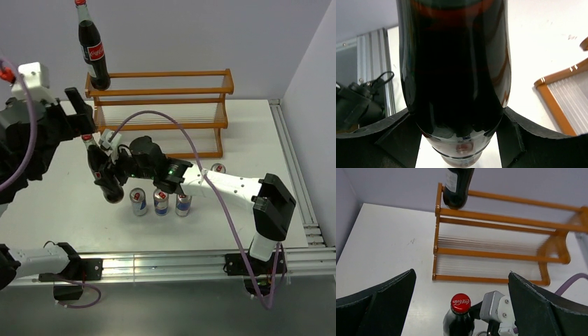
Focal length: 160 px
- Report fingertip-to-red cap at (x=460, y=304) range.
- around 7.8 centimetres
